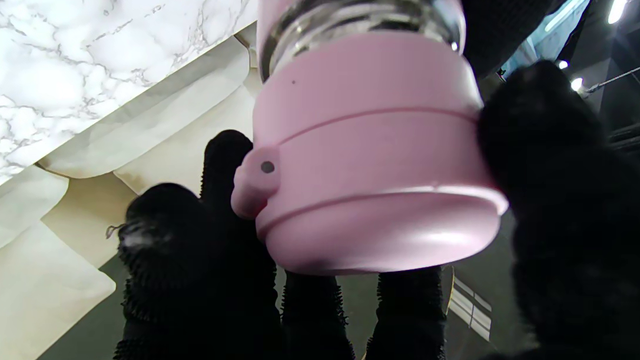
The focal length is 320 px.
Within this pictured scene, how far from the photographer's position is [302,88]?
81mm

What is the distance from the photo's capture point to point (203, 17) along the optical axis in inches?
16.39

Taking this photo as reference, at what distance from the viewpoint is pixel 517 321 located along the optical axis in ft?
2.566

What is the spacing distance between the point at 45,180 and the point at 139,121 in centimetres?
17.0

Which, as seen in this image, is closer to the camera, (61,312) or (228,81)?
(61,312)

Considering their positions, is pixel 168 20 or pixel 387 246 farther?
pixel 168 20

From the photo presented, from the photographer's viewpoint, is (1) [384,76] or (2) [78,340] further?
(2) [78,340]

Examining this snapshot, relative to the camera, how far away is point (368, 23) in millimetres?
85

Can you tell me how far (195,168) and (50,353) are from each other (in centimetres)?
34.7

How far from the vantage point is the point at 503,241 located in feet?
2.929

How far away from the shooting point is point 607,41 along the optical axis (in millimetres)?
3296

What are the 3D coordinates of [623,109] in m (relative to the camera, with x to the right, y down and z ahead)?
(2.777, -0.641, 3.003)

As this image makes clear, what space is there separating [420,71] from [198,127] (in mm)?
623

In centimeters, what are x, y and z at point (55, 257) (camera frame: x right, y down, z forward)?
(-38.7, 11.2, 45.1)

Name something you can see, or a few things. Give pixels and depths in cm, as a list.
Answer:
- lid (372, 171): 6.8 cm

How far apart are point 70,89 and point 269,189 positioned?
356 millimetres

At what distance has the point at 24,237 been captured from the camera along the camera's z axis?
441 millimetres

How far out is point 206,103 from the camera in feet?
2.116
